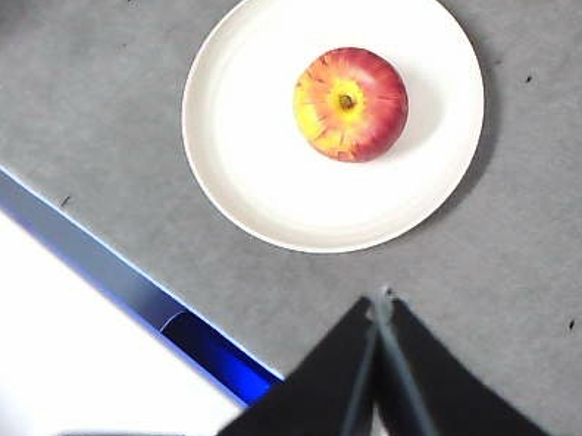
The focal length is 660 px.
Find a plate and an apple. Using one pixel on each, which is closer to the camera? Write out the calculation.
Plate: at (257, 178), depth ≈ 44.1 cm
Apple: at (351, 104), depth ≈ 39.9 cm
Compare the depths: 39.9 < 44.1
Answer: apple
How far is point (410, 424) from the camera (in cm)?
9.2
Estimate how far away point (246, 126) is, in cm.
45.4
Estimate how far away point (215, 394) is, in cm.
40.9
